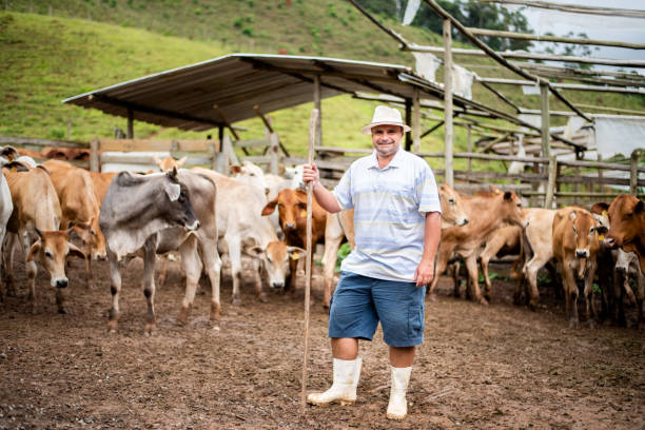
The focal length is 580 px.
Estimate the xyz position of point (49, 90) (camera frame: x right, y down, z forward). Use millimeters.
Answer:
(-14549, -6644, 31109)

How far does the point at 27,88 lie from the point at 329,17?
54.3 m

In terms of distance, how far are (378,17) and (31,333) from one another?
5925 cm

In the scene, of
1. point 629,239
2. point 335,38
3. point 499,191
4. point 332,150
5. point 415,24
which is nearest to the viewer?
point 629,239

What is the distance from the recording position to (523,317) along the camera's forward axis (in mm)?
9094

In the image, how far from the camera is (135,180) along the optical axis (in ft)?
23.6

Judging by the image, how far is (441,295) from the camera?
35.8 ft

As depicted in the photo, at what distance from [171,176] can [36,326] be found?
232cm

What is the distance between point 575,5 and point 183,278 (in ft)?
26.7

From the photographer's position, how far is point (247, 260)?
547 inches

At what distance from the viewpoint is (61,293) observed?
7527 mm

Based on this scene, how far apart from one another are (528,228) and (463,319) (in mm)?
2545

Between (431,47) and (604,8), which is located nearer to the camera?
(604,8)

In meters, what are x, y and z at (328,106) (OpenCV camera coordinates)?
(0.43, -8.02, 43.41)

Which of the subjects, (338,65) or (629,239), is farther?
(338,65)

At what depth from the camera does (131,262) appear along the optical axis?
12344mm

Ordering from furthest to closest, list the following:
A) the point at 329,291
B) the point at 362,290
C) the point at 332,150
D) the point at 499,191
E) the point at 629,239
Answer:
the point at 332,150 → the point at 499,191 → the point at 329,291 → the point at 629,239 → the point at 362,290

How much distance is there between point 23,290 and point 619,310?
8853 millimetres

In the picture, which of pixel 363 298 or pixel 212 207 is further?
pixel 212 207

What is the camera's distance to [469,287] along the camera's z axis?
10.7m

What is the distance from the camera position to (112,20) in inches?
2174

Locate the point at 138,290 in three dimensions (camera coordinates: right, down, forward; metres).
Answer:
(-2.99, 1.23, 9.52)

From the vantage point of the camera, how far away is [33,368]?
5215 millimetres
